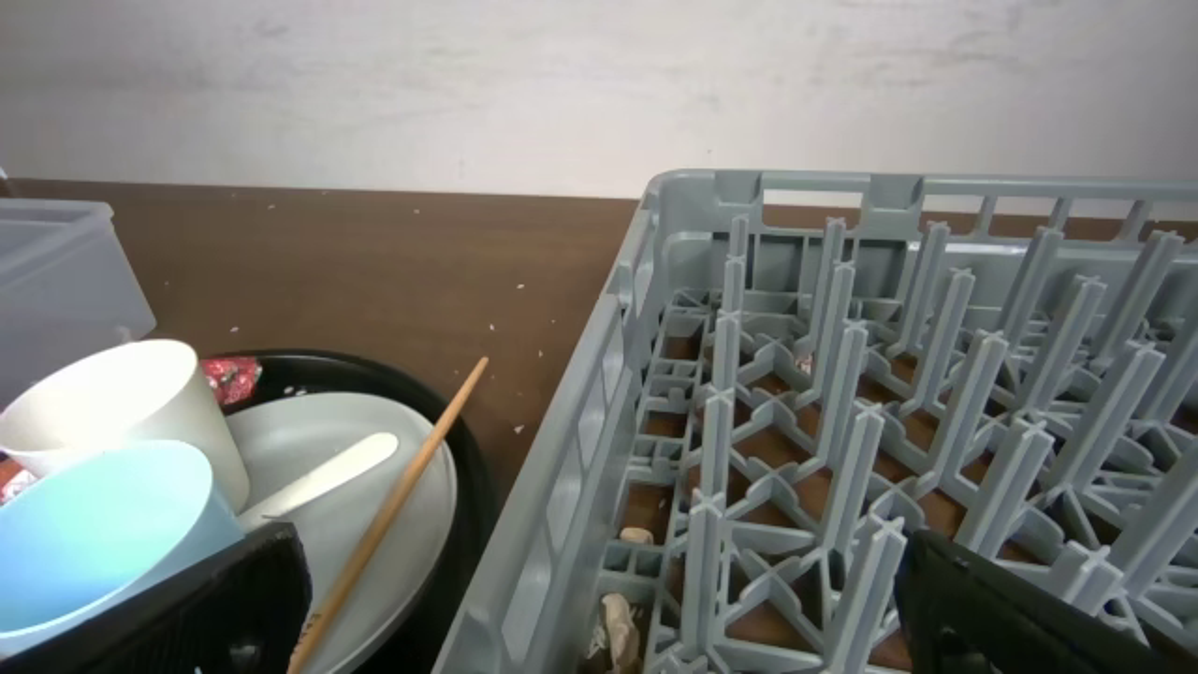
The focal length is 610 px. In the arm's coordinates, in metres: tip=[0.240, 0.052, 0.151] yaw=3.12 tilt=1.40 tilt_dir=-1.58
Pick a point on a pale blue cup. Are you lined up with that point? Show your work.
Pale blue cup: pixel (126, 515)
Going straight down, the gripper lands: below the image
Gap right in the image ~ -0.190 m
Gap up in the image ~ 0.094 m
Image right, in the arm's axes = (cos(yaw), sin(yaw)) = (cos(3.12), sin(3.12)) = (-1.000, 0.022)
Image up, in the arm's axes = (-sin(yaw), cos(yaw)) = (-0.022, -1.000)
Move = gap right * image right + gap up * image up = -0.190 * (-1.000, 0.022) + 0.094 * (-0.022, -1.000) = (0.188, -0.098) m
New position = tip + move = (0.240, 0.052) + (0.188, -0.098) = (0.428, -0.046) m
Length of the move = sqrt(0.188**2 + (-0.098)**2) = 0.212 m
Lined up (within 0.02 m)? 0.212 >= 0.02, so no
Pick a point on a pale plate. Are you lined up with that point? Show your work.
Pale plate: pixel (292, 431)
Going straight down, the gripper lands: below the image
Gap right in the image ~ -0.188 m
Gap up in the image ~ 0.201 m
Image right, in the arm's axes = (cos(yaw), sin(yaw)) = (cos(3.12), sin(3.12)) = (-1.000, 0.022)
Image up, in the arm's axes = (-sin(yaw), cos(yaw)) = (-0.022, -1.000)
Move = gap right * image right + gap up * image up = -0.188 * (-1.000, 0.022) + 0.201 * (-0.022, -1.000) = (0.184, -0.205) m
New position = tip + move = (0.240, 0.052) + (0.184, -0.205) = (0.424, -0.153) m
Length of the move = sqrt(0.184**2 + (-0.205)**2) = 0.275 m
Lined up (within 0.02 m)? 0.275 >= 0.02, so no
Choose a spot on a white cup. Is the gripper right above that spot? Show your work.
White cup: pixel (126, 395)
Going straight down, the gripper lands: below the image
Gap right in the image ~ -0.235 m
Gap up in the image ~ 0.165 m
Image right, in the arm's axes = (cos(yaw), sin(yaw)) = (cos(3.12), sin(3.12)) = (-1.000, 0.022)
Image up, in the arm's axes = (-sin(yaw), cos(yaw)) = (-0.022, -1.000)
Move = gap right * image right + gap up * image up = -0.235 * (-1.000, 0.022) + 0.165 * (-0.022, -1.000) = (0.231, -0.170) m
New position = tip + move = (0.240, 0.052) + (0.231, -0.170) = (0.471, -0.118) m
Length of the move = sqrt(0.231**2 + (-0.170)**2) = 0.287 m
Lined up (within 0.02 m)? 0.287 >= 0.02, so no
